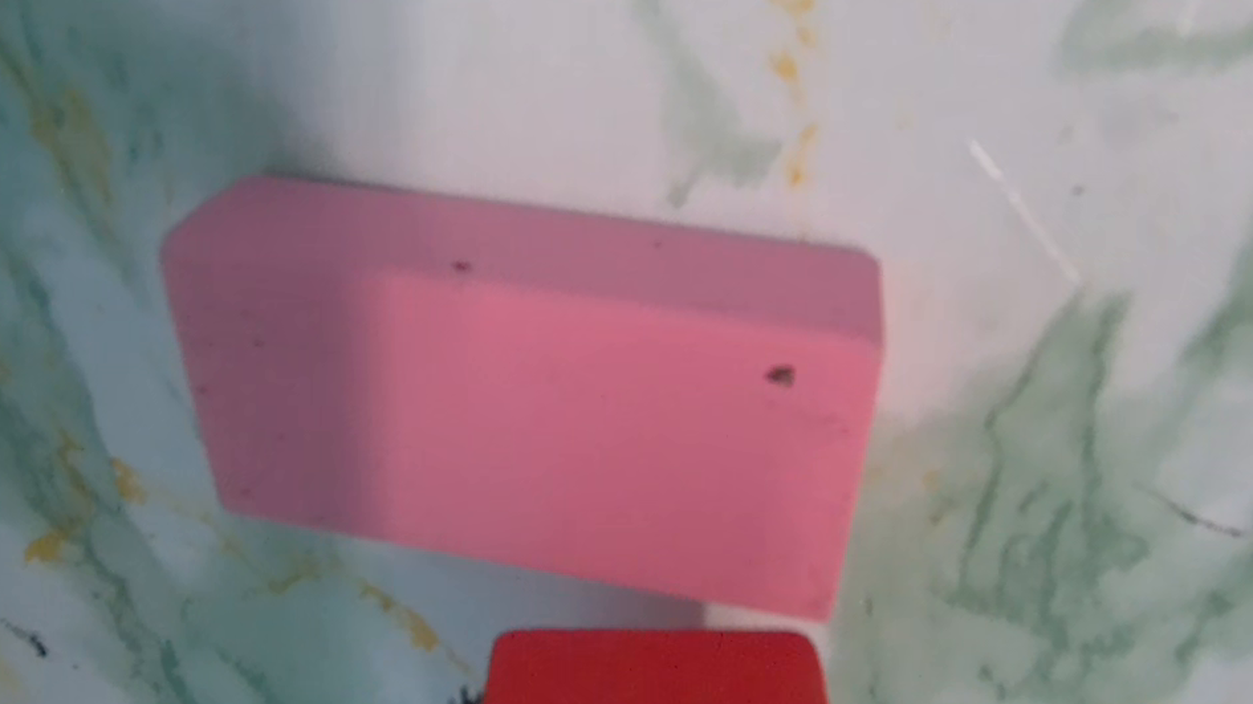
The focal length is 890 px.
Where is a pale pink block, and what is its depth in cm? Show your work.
Pixel: (564, 393)
Edge pixels: (178, 330), (866, 439)
Size in the image = √((866 − 178)² + (439 − 330)²) = 697 px
Actual size ≈ 6.0 cm
Distance = focal length × actual size / size in the image = 890 × 6.0 / 697 = 7.7 cm
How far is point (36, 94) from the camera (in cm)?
8.8
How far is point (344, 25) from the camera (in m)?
0.078
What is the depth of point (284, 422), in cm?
8.1
